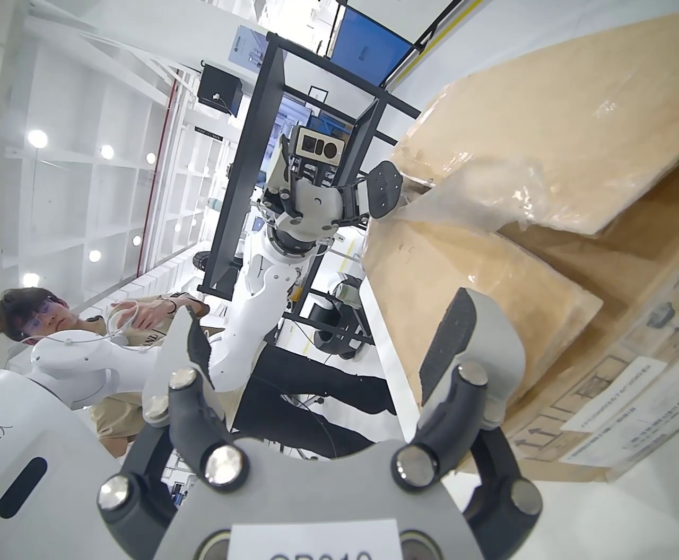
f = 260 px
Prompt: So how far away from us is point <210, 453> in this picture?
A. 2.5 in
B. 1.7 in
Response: A.

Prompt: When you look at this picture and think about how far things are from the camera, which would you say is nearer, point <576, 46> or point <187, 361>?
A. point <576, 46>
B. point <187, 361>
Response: B.

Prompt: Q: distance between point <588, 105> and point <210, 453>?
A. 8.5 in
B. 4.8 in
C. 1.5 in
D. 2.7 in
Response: A.

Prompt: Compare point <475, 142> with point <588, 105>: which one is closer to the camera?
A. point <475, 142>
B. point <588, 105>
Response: B.

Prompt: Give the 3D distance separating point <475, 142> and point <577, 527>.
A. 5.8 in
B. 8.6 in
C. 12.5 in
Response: C.

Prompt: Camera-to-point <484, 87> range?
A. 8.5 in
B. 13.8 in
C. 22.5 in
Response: A.

